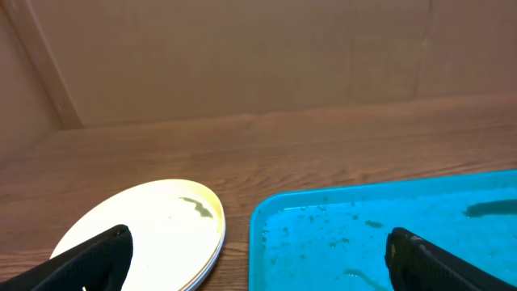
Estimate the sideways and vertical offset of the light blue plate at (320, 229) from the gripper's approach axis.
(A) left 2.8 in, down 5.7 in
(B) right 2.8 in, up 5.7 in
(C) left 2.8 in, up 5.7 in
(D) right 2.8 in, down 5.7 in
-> D
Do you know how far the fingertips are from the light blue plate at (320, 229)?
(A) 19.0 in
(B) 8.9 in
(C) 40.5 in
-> B
